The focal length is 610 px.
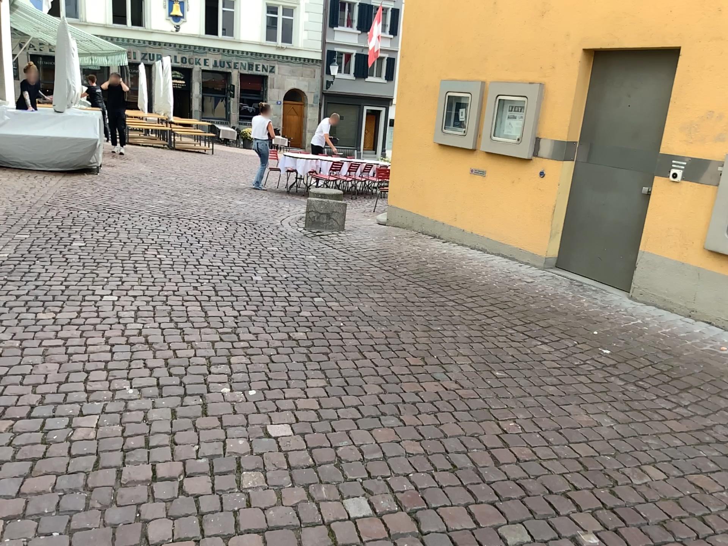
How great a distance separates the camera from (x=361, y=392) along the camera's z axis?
3018mm

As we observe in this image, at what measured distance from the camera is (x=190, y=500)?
207 cm

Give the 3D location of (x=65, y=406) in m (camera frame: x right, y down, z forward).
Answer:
(-1.26, 0.57, 2.60)

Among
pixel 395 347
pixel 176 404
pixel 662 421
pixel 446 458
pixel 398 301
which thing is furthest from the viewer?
pixel 398 301

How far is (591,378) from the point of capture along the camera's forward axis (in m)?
3.49

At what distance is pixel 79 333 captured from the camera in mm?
3438

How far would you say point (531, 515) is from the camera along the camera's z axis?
7.14 feet

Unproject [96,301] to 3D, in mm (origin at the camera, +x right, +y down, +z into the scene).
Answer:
(-1714, 185, 3975)

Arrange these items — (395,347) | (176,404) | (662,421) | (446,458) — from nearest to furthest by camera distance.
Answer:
1. (446,458)
2. (176,404)
3. (662,421)
4. (395,347)

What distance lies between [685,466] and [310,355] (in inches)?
75.1

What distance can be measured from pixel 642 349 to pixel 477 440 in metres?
1.97

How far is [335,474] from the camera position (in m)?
2.29

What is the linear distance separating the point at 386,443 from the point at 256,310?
5.99 feet

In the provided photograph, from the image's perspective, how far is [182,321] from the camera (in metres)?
3.75

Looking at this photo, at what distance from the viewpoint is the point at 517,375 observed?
135 inches

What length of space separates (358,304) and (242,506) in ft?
8.36

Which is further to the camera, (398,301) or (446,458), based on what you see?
(398,301)

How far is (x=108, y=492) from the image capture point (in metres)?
2.06

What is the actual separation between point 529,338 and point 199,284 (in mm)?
2414

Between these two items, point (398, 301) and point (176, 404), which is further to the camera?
point (398, 301)

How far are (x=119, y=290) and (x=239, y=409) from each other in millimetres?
1964

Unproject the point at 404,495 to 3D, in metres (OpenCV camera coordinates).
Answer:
(0.17, 0.81, 2.21)

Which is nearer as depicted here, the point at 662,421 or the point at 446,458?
the point at 446,458
